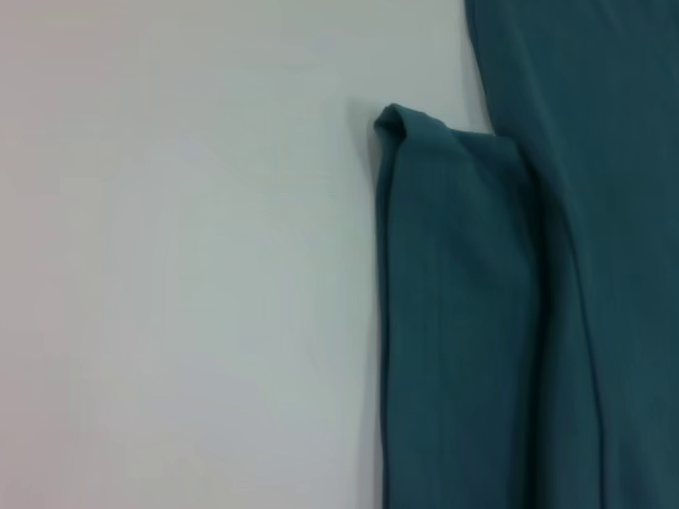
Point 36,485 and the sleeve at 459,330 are 5 inches apart.
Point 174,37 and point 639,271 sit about 8 inches from each other.
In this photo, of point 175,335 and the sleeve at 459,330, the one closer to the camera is point 175,335.
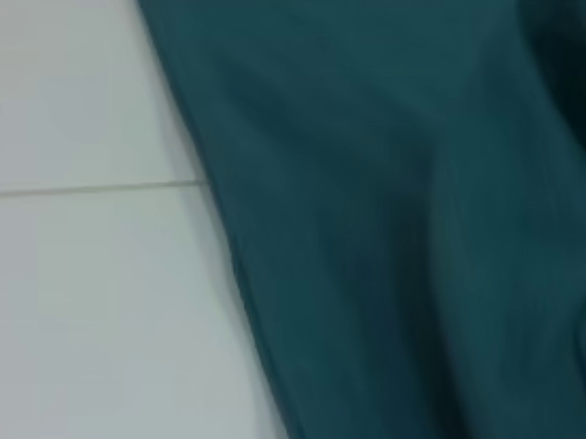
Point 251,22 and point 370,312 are 5 inches apart.
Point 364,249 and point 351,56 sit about 4 inches from each other.
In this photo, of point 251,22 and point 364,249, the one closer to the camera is point 364,249.
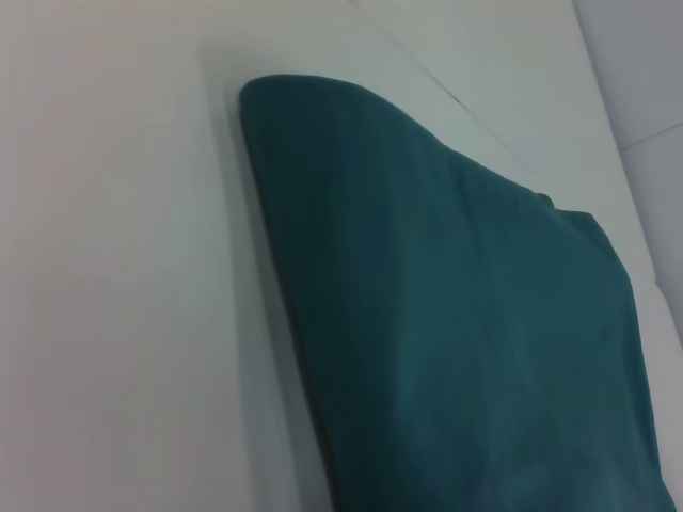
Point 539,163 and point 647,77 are 17 inches apart.
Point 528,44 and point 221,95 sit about 20 inches from each other.
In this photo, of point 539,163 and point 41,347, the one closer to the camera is point 41,347.
